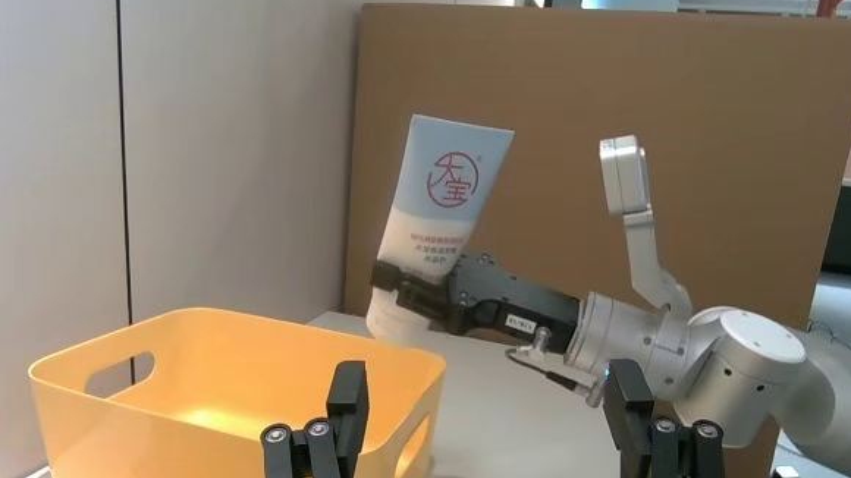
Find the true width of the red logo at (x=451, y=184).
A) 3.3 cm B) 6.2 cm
A
